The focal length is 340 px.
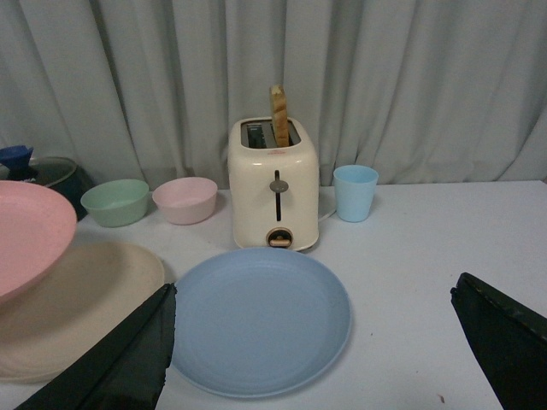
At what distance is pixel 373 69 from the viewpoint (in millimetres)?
580

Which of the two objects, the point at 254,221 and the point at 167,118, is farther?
the point at 167,118

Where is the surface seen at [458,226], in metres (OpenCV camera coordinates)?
(0.322, 0.031, 0.590)

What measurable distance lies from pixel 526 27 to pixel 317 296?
561mm

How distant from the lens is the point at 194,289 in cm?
45.8

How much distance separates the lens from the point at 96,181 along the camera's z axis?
2.319 ft

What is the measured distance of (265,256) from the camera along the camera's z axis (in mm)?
508

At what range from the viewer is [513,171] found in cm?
71.3

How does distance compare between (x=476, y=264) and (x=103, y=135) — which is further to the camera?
(x=103, y=135)

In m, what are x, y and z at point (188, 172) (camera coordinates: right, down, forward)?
(-0.178, -0.077, 0.709)

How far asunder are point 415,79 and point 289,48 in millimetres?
234

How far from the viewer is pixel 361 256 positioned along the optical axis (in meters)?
0.53

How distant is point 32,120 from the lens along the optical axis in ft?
2.08

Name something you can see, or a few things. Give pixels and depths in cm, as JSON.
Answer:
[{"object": "blue plate", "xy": [256, 316], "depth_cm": 42.5}]

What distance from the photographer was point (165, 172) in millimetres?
706

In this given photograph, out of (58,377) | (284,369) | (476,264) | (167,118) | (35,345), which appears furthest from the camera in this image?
(167,118)

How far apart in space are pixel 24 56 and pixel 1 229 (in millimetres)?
328

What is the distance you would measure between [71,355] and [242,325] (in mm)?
197
